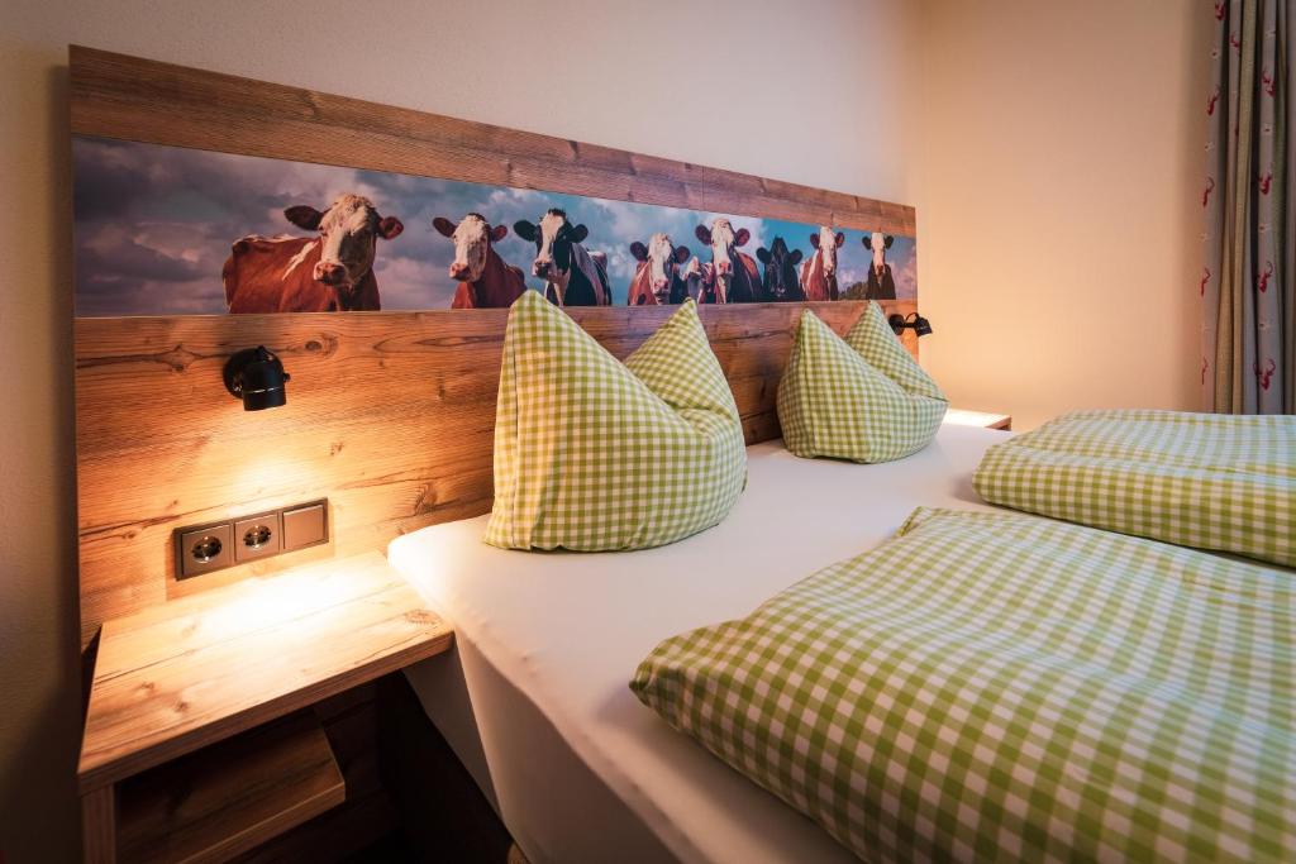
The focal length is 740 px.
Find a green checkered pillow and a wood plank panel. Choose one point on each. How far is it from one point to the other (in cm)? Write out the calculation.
Green checkered pillow: pixel (609, 437), depth ~ 150.0 cm
Wood plank panel: pixel (420, 143), depth ~ 168.5 cm
Offset across the image ~ 80.0 cm
Depth offset = 168.5 - 150.0 = 18.5 cm
Straight-line distance = sqrt(offset across the image**2 + depth offset**2) = sqrt(80.0**2 + 18.5**2) = 82.1 cm
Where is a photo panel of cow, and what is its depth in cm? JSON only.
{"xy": [429, 246], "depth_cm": 171.4}
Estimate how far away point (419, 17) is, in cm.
171.4
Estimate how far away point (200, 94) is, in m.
1.415
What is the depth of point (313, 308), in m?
1.556
